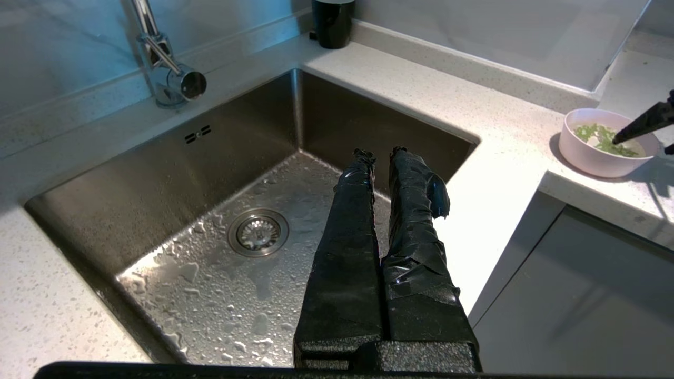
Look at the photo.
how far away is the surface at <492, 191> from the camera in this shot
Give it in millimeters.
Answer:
Approx. 445 mm.
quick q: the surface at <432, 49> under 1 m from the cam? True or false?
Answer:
True.
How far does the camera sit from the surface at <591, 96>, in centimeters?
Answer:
Approx. 56.0 cm.
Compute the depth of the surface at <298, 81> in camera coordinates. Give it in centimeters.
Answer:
Approx. 70.3 cm.
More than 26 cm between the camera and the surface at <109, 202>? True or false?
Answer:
True.
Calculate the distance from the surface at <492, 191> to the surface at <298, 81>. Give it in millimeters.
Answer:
Approx. 442 mm.
